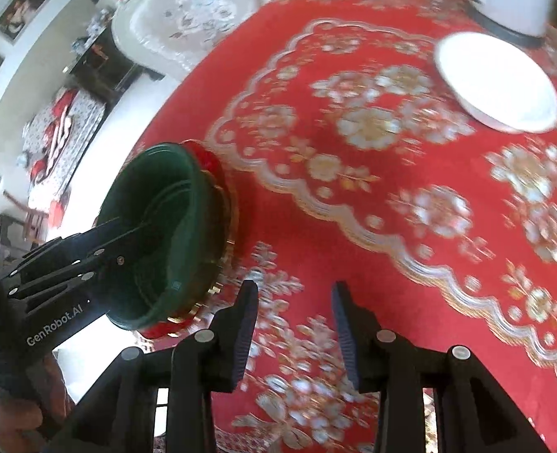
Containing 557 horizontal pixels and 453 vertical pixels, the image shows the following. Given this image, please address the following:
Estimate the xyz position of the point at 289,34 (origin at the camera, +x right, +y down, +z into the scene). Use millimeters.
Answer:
(11, -293, 313)

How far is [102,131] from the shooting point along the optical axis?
2328 mm

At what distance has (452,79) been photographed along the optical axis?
5.98 inches

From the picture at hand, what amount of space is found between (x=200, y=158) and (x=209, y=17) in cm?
64.4

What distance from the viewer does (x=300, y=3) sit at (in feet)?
1.107

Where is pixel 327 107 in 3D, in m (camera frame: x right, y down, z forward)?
(0.050, -0.125, 0.244)

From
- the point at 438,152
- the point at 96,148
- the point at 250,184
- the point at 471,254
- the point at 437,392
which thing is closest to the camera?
the point at 437,392

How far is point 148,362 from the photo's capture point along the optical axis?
0.228ft

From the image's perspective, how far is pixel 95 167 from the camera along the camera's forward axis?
211.7cm

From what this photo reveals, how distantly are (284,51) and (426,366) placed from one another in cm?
37.9

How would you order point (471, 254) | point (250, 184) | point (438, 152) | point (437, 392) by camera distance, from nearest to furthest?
point (437, 392) < point (471, 254) < point (438, 152) < point (250, 184)

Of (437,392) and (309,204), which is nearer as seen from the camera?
(437,392)

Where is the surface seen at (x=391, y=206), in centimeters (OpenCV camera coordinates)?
(9.2, -1.6, 19.4)

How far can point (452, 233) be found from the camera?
168 millimetres

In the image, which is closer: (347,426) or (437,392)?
(437,392)

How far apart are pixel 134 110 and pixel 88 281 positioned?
8.683 ft

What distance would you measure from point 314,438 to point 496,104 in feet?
1.185

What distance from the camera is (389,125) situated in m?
0.212

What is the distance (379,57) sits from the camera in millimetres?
237

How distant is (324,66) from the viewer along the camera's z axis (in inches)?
10.41

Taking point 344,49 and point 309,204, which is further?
point 344,49

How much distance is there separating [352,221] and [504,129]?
0.550 ft

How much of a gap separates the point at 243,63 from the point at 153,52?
1.532 ft
